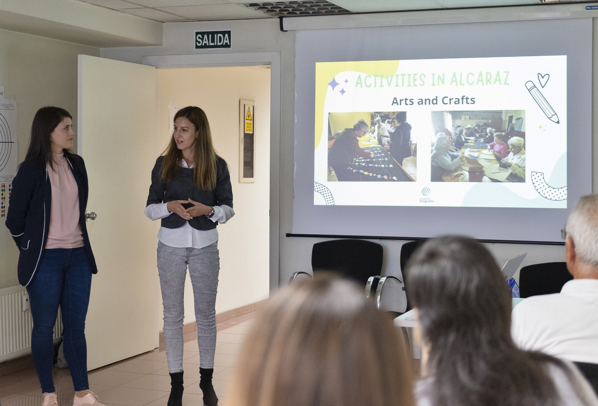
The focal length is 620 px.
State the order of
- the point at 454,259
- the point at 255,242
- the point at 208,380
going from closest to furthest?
the point at 454,259 < the point at 208,380 < the point at 255,242

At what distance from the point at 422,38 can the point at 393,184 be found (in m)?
1.10

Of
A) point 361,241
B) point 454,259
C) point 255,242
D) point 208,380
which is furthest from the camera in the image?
point 255,242

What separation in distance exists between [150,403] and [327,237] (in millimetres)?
1767

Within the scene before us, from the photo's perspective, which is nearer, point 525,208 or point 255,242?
point 525,208

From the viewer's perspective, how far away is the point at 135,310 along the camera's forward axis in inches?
195

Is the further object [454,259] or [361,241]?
[361,241]

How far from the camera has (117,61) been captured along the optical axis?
4723 millimetres

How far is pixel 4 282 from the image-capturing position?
4523mm

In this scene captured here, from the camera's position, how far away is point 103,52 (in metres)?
5.27

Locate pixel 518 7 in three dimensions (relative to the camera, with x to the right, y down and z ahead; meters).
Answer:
(1.54, -1.37, 4.32)

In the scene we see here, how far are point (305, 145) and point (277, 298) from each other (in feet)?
13.5

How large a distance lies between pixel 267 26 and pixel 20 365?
126 inches

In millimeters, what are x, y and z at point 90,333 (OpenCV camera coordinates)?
(-1543, 969, 4566)

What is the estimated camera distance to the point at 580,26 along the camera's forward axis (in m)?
4.26

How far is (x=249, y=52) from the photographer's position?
489cm

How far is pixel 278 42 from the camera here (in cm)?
483

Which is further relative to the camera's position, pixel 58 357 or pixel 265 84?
pixel 265 84

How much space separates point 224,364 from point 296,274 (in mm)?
983

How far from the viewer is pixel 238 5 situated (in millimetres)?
4410

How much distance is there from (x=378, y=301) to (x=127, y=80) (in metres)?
2.59

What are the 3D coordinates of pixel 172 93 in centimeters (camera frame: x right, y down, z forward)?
(-113, -98, 551)

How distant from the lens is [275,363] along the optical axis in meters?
0.70
